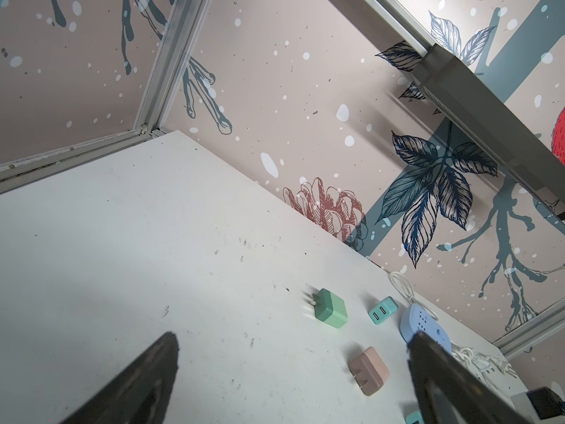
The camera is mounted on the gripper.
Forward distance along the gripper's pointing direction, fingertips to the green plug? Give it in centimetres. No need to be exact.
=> roughly 20 centimetres
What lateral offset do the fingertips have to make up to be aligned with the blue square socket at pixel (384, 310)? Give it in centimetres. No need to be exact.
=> right 18 centimetres
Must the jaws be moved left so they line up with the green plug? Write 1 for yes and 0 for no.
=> 0
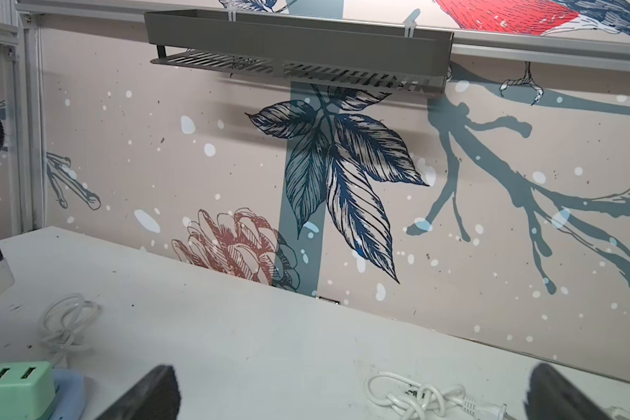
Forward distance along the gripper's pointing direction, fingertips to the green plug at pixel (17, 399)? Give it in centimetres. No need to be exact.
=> roughly 12 centimetres
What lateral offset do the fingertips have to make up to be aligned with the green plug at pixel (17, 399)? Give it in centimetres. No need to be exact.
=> left 26 centimetres
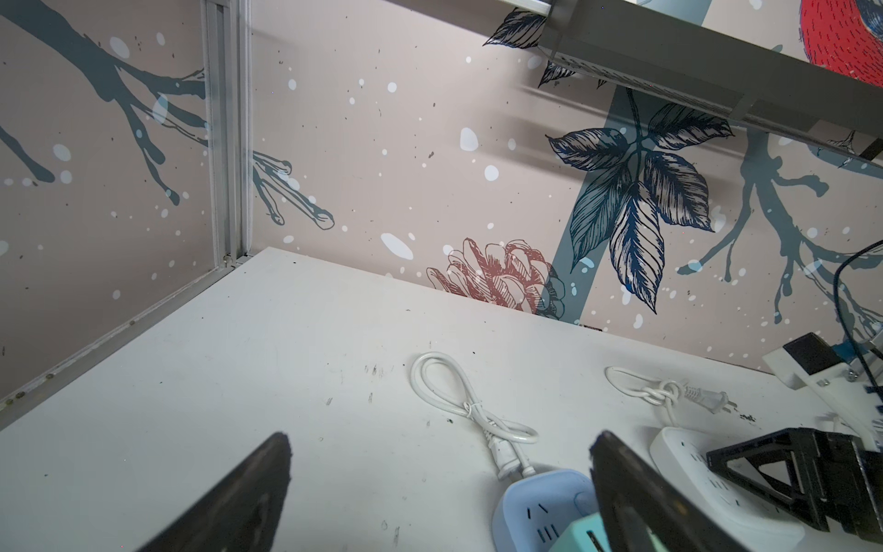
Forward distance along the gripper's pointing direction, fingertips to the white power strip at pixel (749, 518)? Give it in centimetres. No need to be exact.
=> roughly 9 centimetres
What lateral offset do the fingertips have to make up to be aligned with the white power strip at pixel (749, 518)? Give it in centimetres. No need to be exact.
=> right 27 centimetres
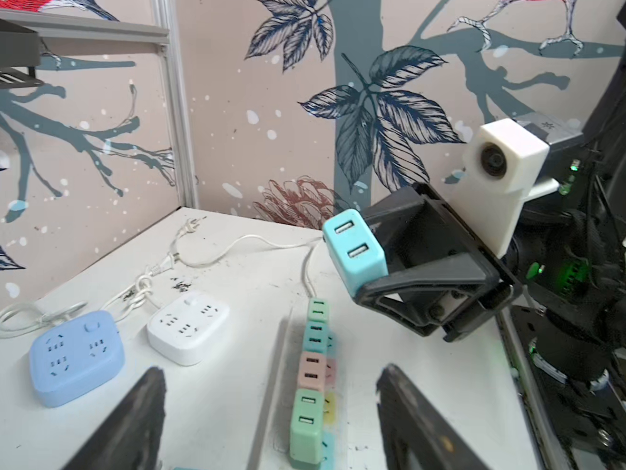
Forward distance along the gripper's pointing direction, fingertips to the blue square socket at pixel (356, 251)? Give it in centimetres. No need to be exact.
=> roughly 10 centimetres
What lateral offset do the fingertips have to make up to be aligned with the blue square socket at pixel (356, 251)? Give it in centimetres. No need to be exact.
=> right 5 centimetres
